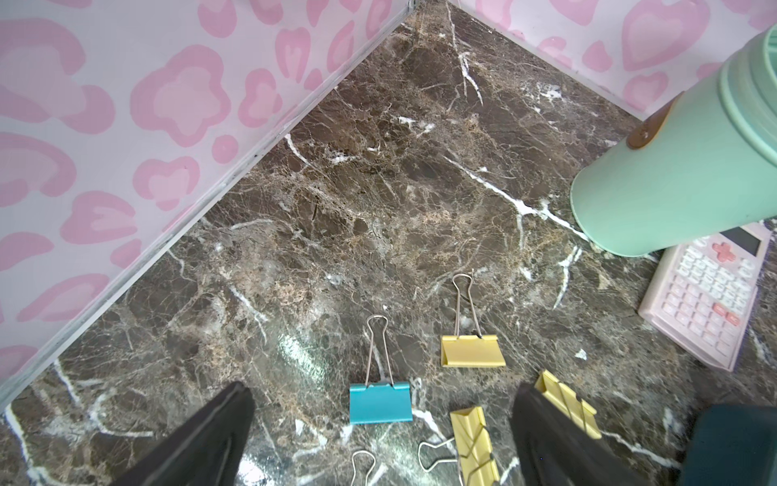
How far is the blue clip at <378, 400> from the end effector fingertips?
14 centimetres

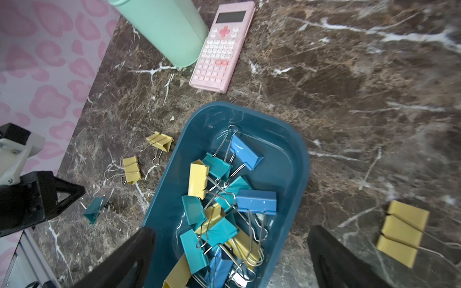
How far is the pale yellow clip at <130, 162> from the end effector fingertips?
32 centimetres

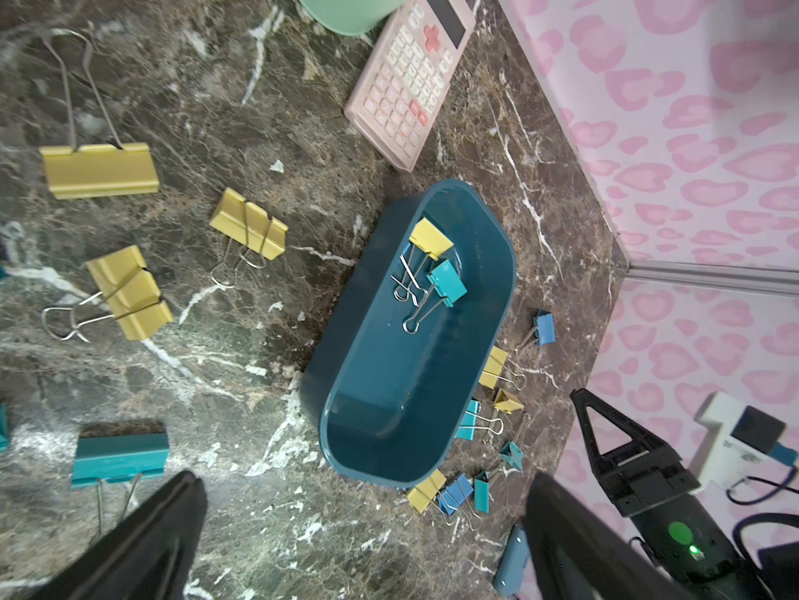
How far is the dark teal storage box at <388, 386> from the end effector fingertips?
27 centimetres

